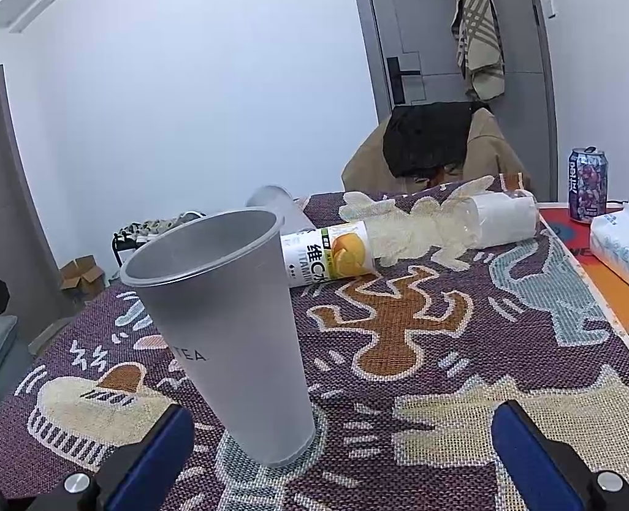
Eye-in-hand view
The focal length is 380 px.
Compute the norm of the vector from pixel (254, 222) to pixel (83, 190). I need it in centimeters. My estimate is 261.5 centimeters.
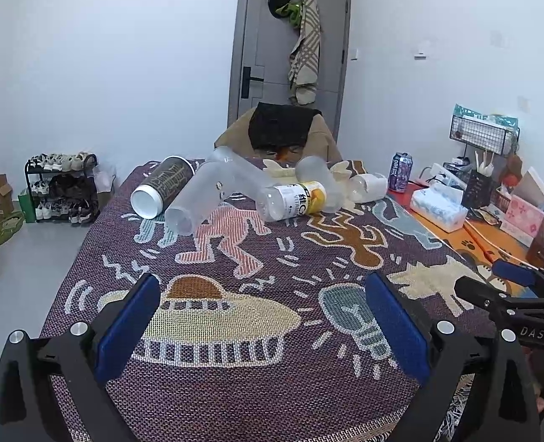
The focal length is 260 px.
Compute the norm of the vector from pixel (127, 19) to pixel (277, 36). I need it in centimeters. My estimate is 111.7 centimeters.
